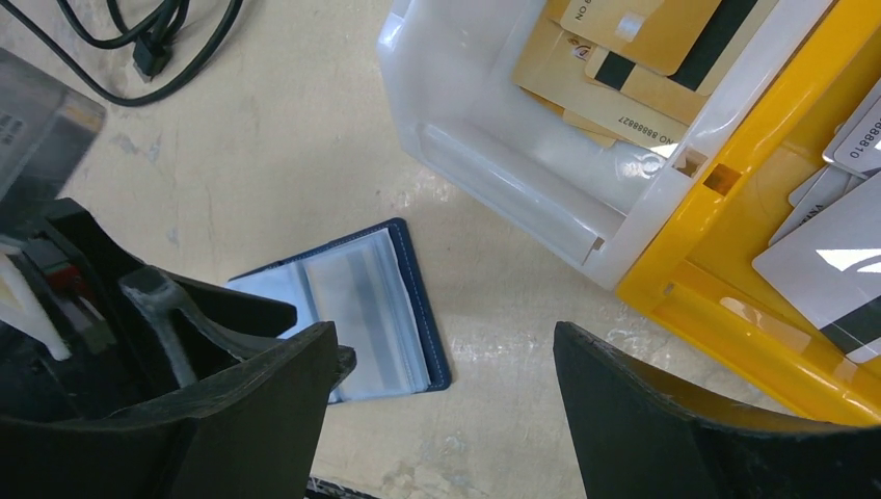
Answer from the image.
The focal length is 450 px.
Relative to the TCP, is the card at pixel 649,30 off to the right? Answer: Yes.
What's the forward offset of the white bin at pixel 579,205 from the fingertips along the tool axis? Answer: 6.2 cm.
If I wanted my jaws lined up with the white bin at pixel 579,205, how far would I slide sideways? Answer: 5.7 cm right.
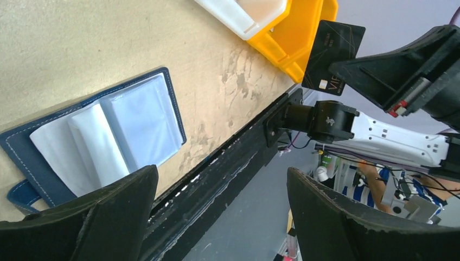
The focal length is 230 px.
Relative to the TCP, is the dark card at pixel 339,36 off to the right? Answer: Yes.
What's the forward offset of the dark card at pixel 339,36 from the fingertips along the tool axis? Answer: 19.7 cm.
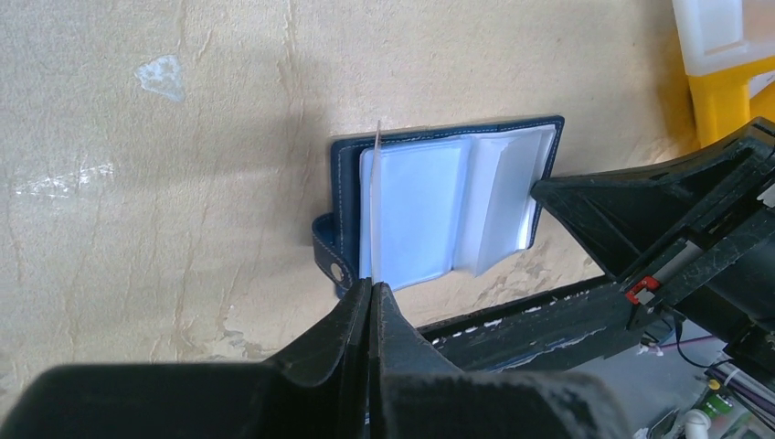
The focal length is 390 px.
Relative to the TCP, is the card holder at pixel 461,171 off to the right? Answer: Yes.
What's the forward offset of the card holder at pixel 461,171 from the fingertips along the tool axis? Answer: 10.3 cm.
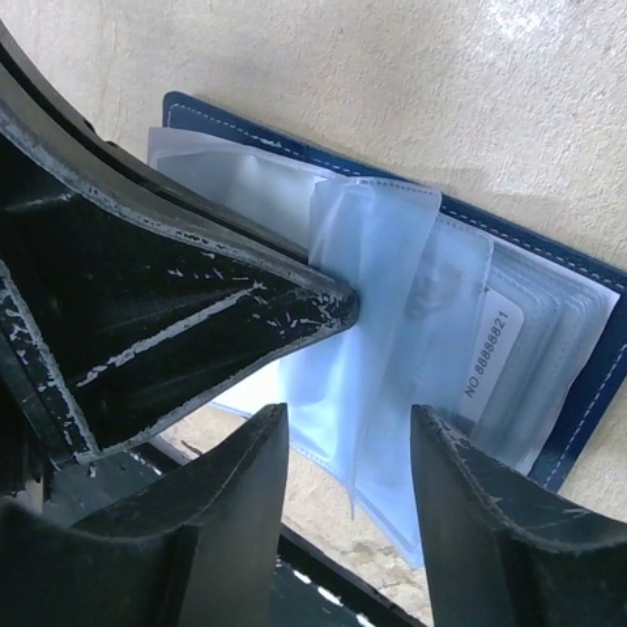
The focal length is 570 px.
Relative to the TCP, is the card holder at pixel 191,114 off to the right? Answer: No.
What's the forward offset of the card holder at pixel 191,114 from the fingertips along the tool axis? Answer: 9.6 cm.
